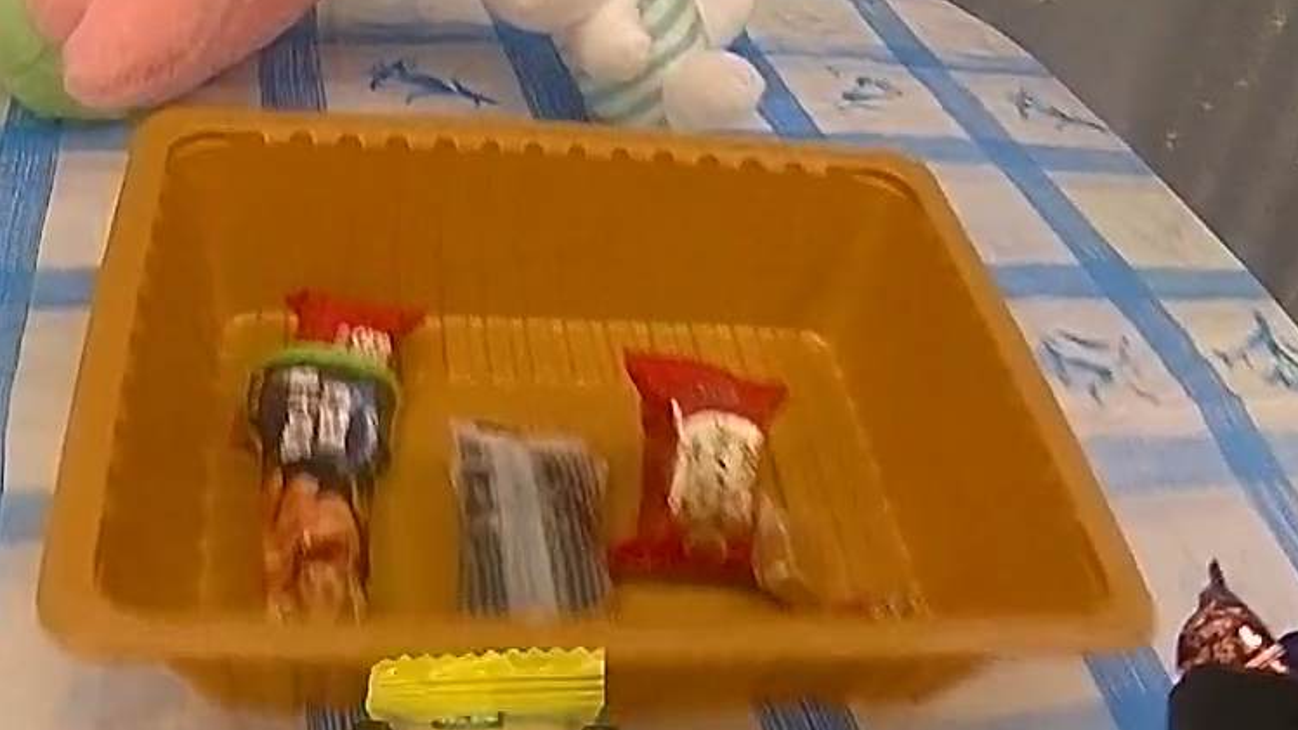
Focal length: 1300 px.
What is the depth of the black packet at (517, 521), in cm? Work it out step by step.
Actual size ≈ 4.2 cm
Edges: (457, 524), (604, 518)
Size in the image = √((604 - 457)² + (524 - 518)²) = 147 px
Depth = focal length · actual size / size in the image = 1300 · 4.2 / 147 = 37.1 cm
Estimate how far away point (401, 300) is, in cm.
44.4
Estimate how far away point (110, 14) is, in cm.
45.2
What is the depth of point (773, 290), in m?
0.458
